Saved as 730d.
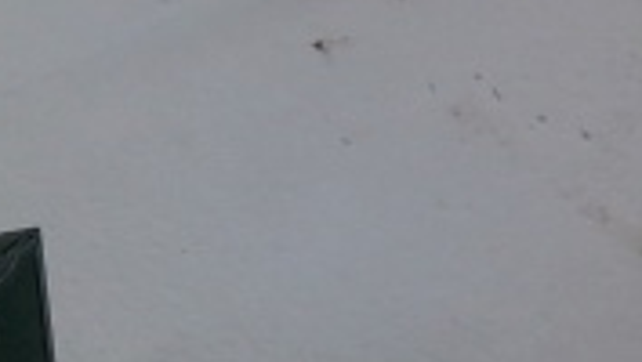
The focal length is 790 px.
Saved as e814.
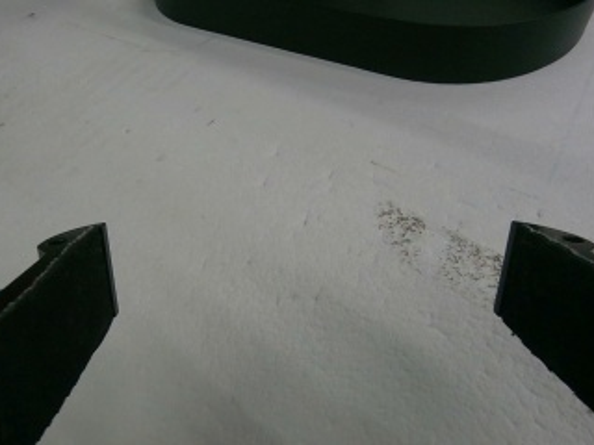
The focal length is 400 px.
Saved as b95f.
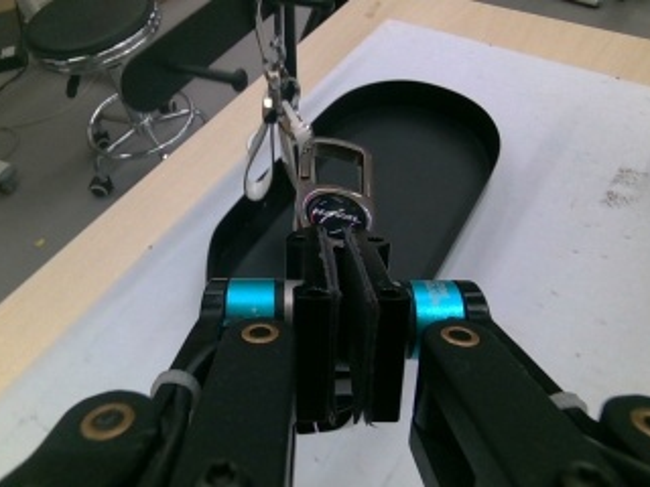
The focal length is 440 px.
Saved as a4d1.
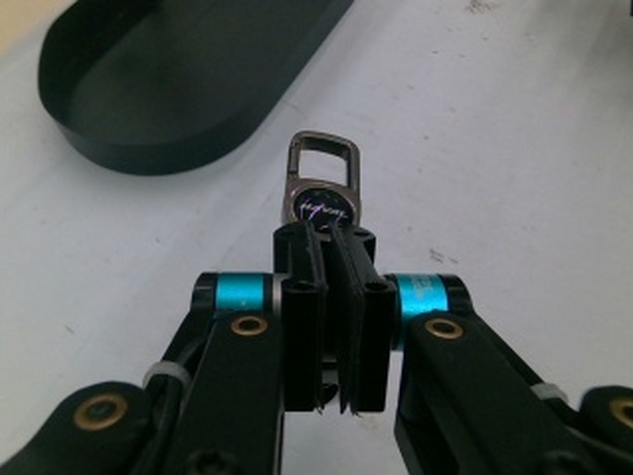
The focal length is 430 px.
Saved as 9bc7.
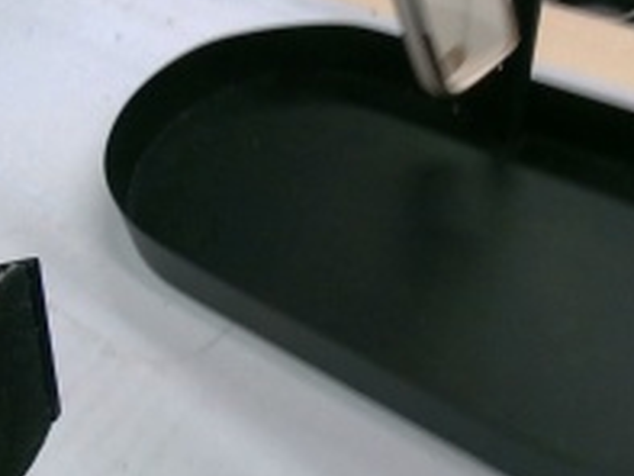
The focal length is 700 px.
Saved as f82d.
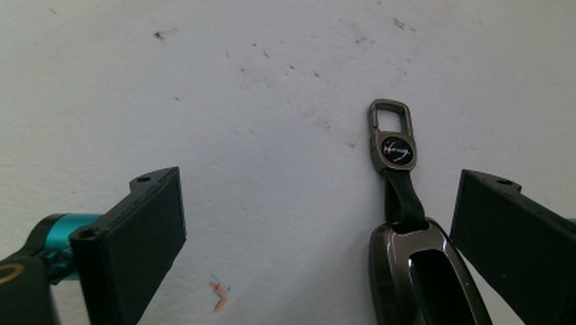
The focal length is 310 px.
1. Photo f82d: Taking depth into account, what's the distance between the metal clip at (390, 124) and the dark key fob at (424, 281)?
8.0 cm
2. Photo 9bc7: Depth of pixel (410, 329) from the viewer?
25.4 cm
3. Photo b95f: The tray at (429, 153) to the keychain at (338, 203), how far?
27.6 cm
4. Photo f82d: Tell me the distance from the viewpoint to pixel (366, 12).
20.1 cm
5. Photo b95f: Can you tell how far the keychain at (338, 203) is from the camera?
14.6 cm
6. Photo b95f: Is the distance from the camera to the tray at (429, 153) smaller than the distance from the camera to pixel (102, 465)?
no
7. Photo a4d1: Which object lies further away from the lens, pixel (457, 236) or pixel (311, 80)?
pixel (311, 80)
